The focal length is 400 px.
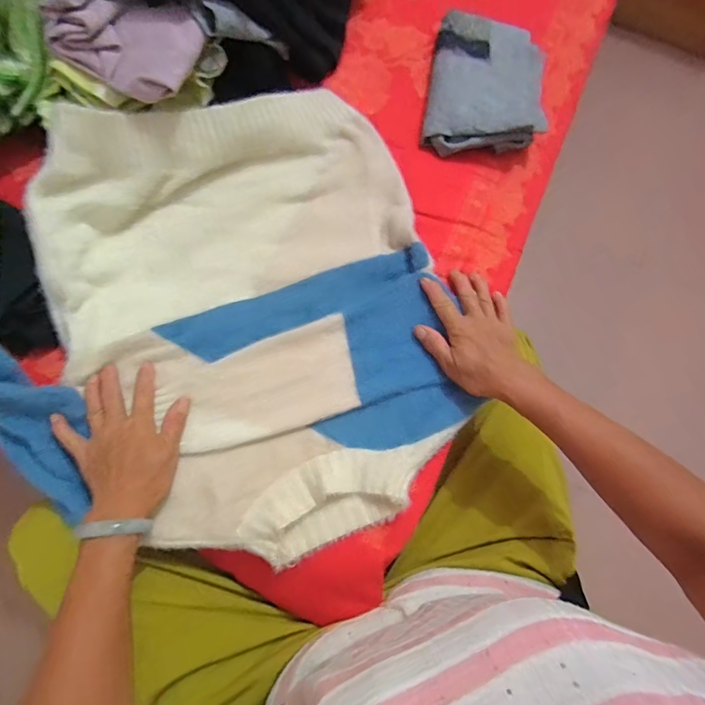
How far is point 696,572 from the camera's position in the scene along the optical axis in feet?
1.049

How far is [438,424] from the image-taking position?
0.442 m

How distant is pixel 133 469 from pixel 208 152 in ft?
1.266

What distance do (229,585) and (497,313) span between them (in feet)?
1.400

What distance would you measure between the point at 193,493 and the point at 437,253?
40.4 cm

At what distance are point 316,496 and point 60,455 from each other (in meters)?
0.266

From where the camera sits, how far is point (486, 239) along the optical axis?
1.769 feet

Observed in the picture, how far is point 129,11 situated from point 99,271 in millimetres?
301

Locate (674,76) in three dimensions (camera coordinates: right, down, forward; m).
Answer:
(1.027, -0.881, 1.272)

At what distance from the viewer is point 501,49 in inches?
24.40

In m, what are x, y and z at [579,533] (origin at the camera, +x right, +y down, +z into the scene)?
(0.316, 0.251, 0.560)

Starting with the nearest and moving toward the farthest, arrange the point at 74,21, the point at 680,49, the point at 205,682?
the point at 205,682, the point at 74,21, the point at 680,49

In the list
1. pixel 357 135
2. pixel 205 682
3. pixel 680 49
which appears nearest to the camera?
pixel 205 682

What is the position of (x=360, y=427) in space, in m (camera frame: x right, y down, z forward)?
(0.009, 0.082, 0.441)

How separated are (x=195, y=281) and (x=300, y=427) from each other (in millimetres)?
221

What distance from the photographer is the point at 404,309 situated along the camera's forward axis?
48.2 cm

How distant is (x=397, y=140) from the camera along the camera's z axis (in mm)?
582

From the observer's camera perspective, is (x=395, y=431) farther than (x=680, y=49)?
No

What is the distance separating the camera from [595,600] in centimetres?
53.2

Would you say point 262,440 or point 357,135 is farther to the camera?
point 357,135

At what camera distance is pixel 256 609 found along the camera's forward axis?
1.413ft

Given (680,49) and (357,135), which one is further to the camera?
(680,49)

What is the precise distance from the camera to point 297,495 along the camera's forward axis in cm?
41.3
